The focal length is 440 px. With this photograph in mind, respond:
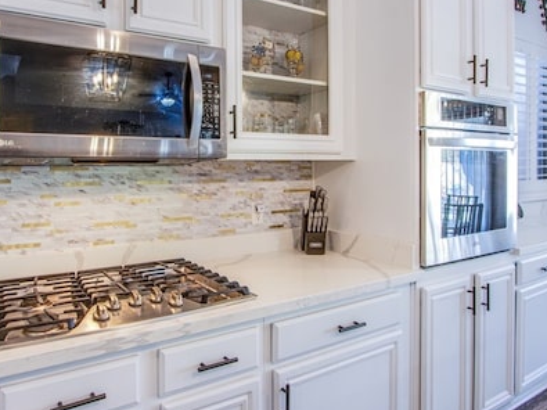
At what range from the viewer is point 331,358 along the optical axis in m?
1.61

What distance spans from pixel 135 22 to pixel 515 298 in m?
2.18

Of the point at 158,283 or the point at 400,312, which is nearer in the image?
the point at 158,283

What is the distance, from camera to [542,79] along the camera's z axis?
4.02 meters

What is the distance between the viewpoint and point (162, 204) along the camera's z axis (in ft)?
6.13

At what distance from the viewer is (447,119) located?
197 cm

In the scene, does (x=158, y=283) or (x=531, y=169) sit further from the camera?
(x=531, y=169)

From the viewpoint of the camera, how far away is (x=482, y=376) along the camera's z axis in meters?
2.21

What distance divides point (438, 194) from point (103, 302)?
141 cm

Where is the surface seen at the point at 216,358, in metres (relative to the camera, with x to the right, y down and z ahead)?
(-0.17, 0.45, 1.33)

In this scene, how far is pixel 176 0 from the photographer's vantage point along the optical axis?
59.6 inches

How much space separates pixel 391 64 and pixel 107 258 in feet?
4.74

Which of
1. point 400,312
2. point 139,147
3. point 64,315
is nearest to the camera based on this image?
point 64,315

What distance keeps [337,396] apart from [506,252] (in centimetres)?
122

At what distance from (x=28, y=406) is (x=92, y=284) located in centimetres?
48

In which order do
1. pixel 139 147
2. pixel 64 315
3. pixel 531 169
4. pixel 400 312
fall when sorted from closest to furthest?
pixel 64 315 → pixel 139 147 → pixel 400 312 → pixel 531 169

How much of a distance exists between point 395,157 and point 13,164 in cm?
151

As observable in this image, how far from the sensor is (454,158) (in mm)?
2009

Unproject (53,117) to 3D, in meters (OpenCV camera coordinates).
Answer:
(-0.67, -0.27, 1.26)

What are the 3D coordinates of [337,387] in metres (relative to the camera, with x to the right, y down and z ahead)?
(0.22, 0.64, 1.64)

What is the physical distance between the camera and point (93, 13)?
4.40ft

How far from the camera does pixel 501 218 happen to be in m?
2.28

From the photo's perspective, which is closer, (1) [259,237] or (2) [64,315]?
(2) [64,315]
